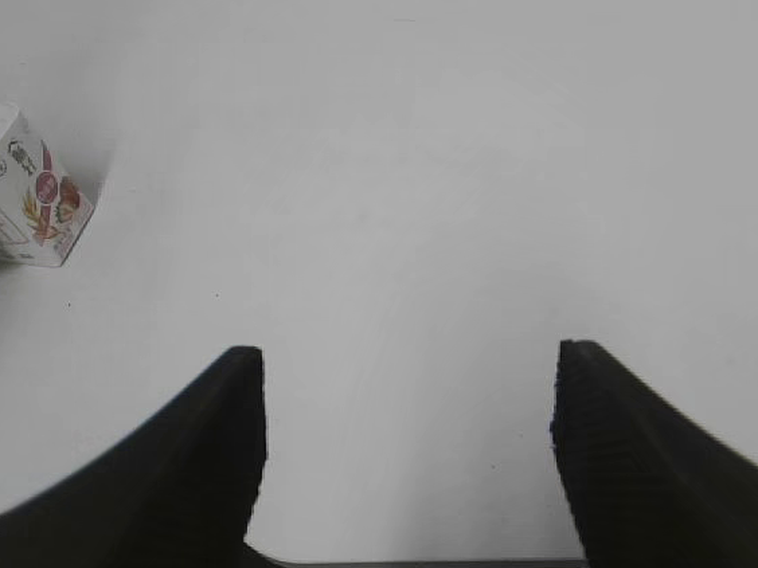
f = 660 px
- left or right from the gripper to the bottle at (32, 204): left
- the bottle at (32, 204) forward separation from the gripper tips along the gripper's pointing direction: 27.2 centimeters
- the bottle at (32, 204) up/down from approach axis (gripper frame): down: 6.1 centimeters
